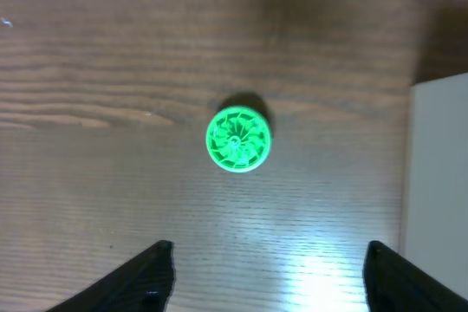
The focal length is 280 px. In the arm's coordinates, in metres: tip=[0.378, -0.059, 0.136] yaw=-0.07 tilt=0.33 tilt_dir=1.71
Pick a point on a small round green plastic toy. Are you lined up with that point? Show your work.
Small round green plastic toy: pixel (238, 130)
Spot straight below the gripper: (276, 172)
Gap right in the image ~ -0.029 m
Gap up in the image ~ 0.037 m
Image right, in the arm's axes = (cos(yaw), sin(yaw)) = (cos(-0.07), sin(-0.07)) = (0.998, -0.070)
Image up, in the arm's axes = (-sin(yaw), cos(yaw)) = (0.070, 0.998)
Move = gap right * image right + gap up * image up = -0.029 * (0.998, -0.070) + 0.037 * (0.070, 0.998) = (-0.026, 0.039) m
Goal = tip + move = (0.378, -0.059) + (-0.026, 0.039) = (0.352, -0.020) m
Length of the move = sqrt((-0.026)**2 + 0.039**2) = 0.047 m
Lined up (within 0.02 m)? 0.047 >= 0.02, so no
